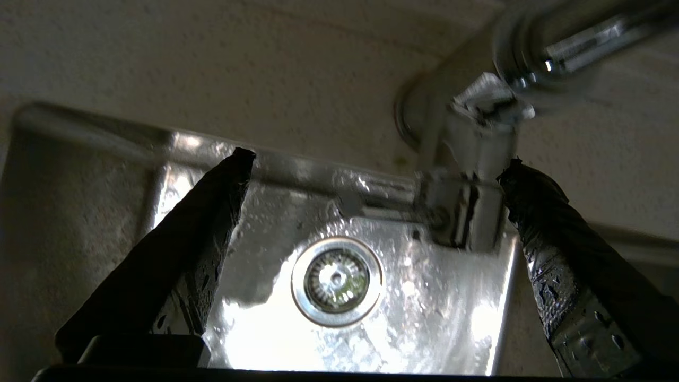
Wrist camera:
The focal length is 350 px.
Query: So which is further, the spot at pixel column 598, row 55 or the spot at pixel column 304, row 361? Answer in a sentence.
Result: Looking at the spot at pixel column 598, row 55 and the spot at pixel column 304, row 361, the one further back is the spot at pixel column 304, row 361.
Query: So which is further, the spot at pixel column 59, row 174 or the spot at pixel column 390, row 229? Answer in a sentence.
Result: Looking at the spot at pixel column 59, row 174 and the spot at pixel column 390, row 229, the one further back is the spot at pixel column 390, row 229.
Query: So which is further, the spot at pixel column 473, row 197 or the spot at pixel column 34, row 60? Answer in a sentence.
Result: Looking at the spot at pixel column 473, row 197 and the spot at pixel column 34, row 60, the one further back is the spot at pixel column 34, row 60.
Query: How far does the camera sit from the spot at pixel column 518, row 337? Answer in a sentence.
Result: The camera is separated from the spot at pixel column 518, row 337 by 0.434 metres.
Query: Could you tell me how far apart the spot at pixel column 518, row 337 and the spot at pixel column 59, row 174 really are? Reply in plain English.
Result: Straight-line distance, the spot at pixel column 518, row 337 to the spot at pixel column 59, row 174: 0.512 metres.
